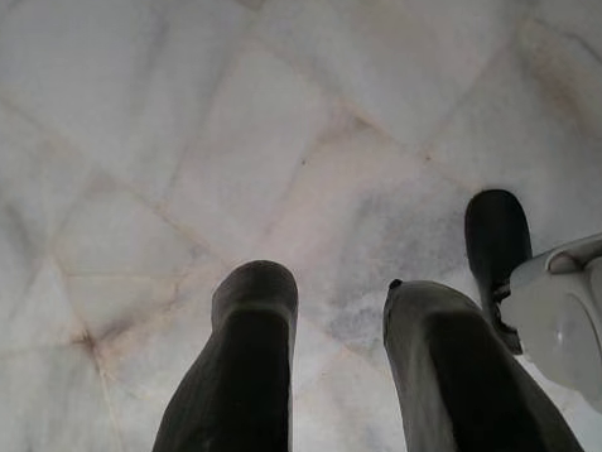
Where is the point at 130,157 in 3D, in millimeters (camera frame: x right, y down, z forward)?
(-237, -95, 715)

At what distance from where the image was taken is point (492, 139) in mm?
632

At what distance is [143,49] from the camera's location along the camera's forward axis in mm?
705

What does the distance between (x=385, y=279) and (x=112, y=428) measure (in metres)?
0.453

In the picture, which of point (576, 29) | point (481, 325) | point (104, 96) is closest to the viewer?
point (481, 325)

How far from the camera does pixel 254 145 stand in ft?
2.238

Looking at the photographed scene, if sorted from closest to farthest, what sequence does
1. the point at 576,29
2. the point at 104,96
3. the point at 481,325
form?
the point at 481,325 < the point at 576,29 < the point at 104,96

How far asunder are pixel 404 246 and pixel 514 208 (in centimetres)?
13.6

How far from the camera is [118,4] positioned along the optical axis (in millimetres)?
708

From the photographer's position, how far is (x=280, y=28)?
2.195ft

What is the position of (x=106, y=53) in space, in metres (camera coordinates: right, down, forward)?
(-0.270, -0.239, 0.715)

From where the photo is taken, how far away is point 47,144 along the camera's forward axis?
73.9 cm

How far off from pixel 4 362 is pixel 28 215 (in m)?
0.232

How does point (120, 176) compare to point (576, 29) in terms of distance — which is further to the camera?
point (120, 176)

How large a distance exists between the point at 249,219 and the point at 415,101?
260mm

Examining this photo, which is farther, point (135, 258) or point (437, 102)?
point (135, 258)

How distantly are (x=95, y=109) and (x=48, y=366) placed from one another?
38.6 centimetres

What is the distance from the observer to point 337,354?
0.673m

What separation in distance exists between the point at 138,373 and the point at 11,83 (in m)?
0.458

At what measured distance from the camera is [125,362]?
73.1 cm

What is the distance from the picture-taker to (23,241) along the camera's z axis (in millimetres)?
755

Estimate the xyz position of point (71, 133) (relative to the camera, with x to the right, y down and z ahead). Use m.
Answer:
(-0.327, -0.132, 0.731)

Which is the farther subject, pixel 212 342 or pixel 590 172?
pixel 590 172
